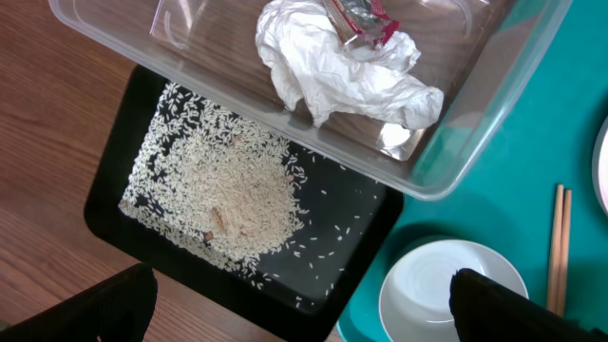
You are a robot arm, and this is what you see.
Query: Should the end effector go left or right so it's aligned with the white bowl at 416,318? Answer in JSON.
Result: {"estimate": "right"}
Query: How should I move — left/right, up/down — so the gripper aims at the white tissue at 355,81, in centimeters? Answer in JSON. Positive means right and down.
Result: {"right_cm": 3.9, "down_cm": -3.0}
